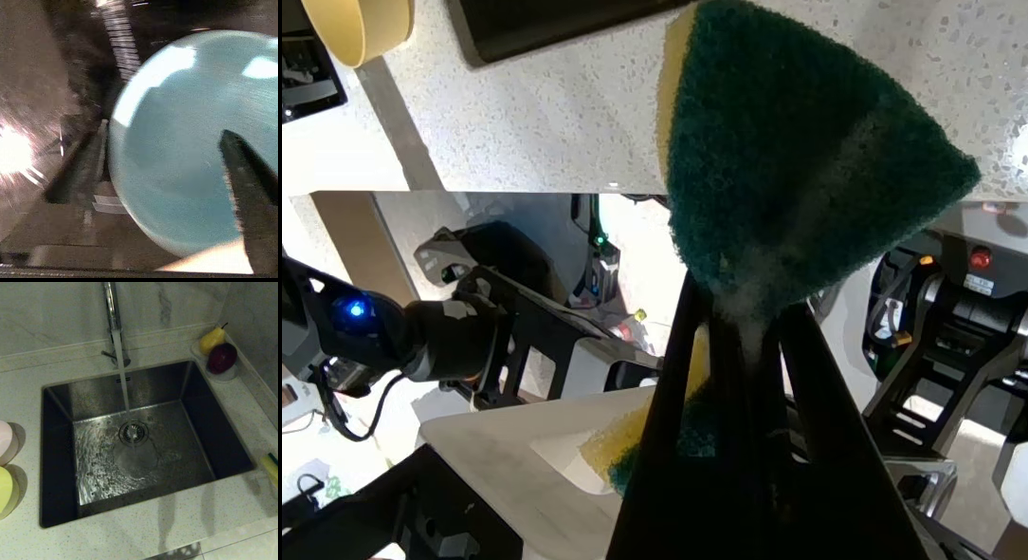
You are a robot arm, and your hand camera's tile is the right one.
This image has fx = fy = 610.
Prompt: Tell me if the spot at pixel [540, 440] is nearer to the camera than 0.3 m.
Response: No

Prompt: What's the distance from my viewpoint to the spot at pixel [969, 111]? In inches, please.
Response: It's roughly 9.2 in from the lens.

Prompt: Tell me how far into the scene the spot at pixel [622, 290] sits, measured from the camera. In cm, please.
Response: Roughly 203.9 cm from the viewpoint.

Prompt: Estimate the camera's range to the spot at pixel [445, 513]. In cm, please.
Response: The spot at pixel [445, 513] sits about 29.4 cm away.

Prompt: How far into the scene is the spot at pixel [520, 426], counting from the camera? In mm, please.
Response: Around 372 mm.

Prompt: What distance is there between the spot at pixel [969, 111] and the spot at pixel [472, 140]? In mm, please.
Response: Straight line: 409 mm.

